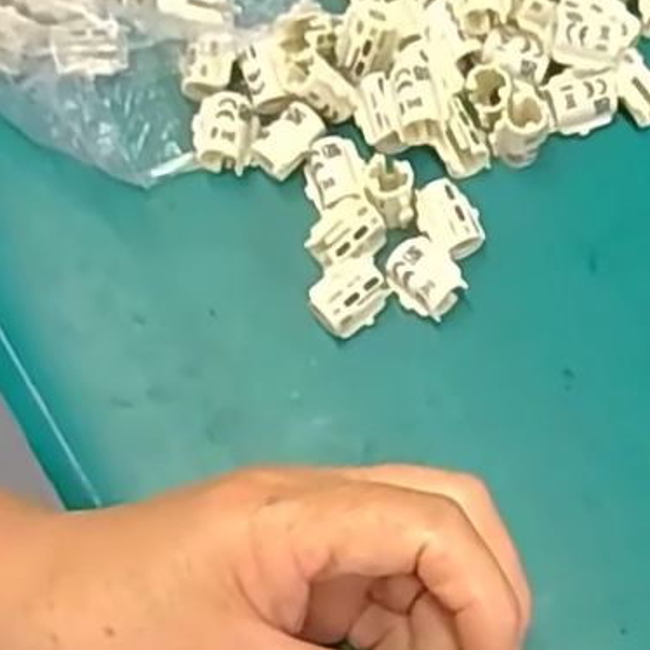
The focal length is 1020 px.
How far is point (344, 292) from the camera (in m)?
0.301
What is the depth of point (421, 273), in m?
0.305
